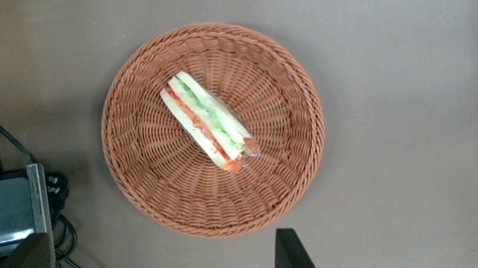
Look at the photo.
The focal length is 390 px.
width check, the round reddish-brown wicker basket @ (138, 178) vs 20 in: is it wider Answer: No.
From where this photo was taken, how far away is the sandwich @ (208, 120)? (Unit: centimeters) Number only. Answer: 46.3
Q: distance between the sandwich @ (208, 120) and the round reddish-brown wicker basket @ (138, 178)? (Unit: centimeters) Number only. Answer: 15.5
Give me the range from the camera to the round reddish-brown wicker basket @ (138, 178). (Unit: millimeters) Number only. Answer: 545
